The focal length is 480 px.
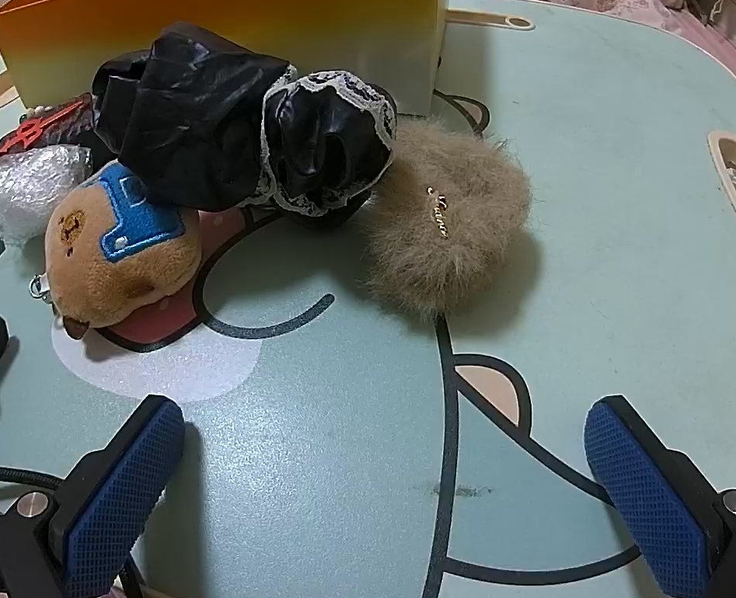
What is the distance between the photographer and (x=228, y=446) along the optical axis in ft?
0.367

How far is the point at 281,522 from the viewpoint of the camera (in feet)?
0.332

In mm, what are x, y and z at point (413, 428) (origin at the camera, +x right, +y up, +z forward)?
(11, -32, 114)

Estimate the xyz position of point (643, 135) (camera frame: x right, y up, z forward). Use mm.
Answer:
(126, 73, 184)

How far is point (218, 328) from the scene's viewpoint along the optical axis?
131 millimetres

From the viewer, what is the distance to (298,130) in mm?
104

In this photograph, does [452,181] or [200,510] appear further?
[452,181]

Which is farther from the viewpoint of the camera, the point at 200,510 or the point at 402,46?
the point at 402,46

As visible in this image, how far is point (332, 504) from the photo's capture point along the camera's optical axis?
0.104 metres

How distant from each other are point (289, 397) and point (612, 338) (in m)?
0.092

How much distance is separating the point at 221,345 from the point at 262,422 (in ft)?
0.085

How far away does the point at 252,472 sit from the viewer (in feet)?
0.355

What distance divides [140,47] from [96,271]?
0.121 meters

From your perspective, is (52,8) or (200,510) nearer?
(200,510)

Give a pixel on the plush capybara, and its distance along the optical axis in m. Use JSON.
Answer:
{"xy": [120, 257], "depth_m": 0.113}

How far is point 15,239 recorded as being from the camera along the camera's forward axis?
0.466 feet

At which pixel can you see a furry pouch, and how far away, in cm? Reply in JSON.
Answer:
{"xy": [448, 228], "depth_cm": 11.6}

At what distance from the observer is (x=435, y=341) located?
128 millimetres

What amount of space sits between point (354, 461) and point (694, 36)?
98.7 cm
